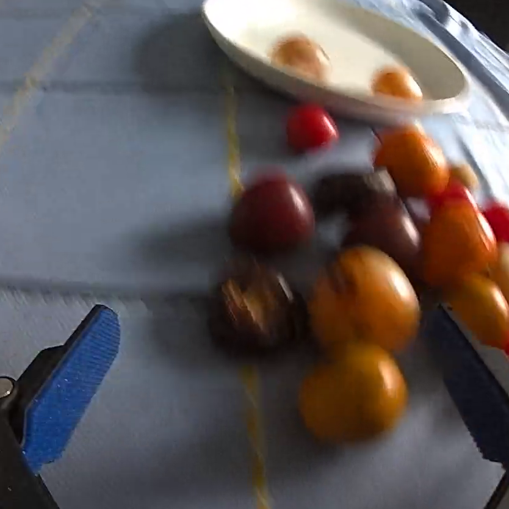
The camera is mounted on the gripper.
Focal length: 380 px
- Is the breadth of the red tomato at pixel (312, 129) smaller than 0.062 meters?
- yep
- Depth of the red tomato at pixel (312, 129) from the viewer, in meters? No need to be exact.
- From where the picture was taken, the red tomato at pixel (312, 129) is about 0.22 meters away.
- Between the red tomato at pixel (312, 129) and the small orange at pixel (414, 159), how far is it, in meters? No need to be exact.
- Going straight from the small orange at pixel (414, 159) to the red tomato at pixel (312, 129) covers 0.06 meters.
